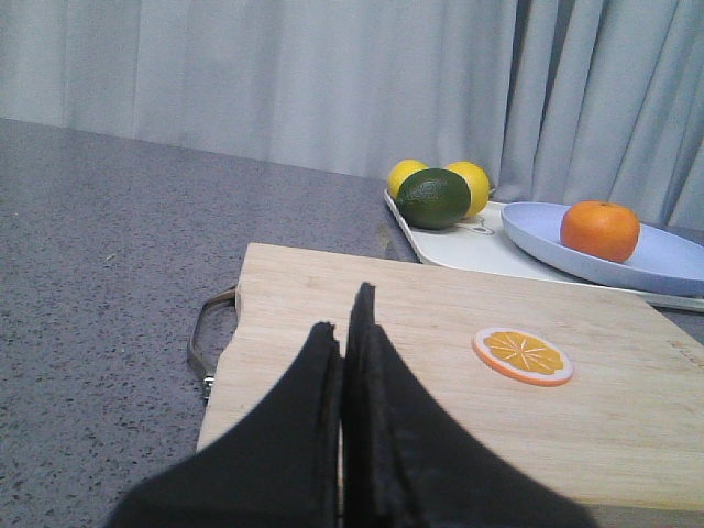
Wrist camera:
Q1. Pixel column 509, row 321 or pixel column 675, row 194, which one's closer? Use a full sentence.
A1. Of pixel column 675, row 194 and pixel column 509, row 321, the shallower in depth is pixel column 509, row 321.

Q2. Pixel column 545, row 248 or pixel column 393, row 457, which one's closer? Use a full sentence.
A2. Of pixel column 393, row 457 and pixel column 545, row 248, the shallower in depth is pixel column 393, row 457.

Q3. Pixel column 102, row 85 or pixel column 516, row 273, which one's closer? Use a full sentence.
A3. Of pixel column 516, row 273 and pixel column 102, row 85, the shallower in depth is pixel column 516, row 273.

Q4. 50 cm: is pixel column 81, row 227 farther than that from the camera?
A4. no

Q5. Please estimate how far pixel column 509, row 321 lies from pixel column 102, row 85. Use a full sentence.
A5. From pixel column 509, row 321 to pixel column 102, row 85 it is 60.3 cm.

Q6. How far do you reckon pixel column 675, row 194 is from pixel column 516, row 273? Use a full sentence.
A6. A string stretched from pixel column 675, row 194 to pixel column 516, row 273 would measure 50.0 cm.

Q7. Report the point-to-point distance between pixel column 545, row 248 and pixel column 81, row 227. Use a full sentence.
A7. Taking depth into account, pixel column 545, row 248 and pixel column 81, row 227 are 39.9 cm apart.

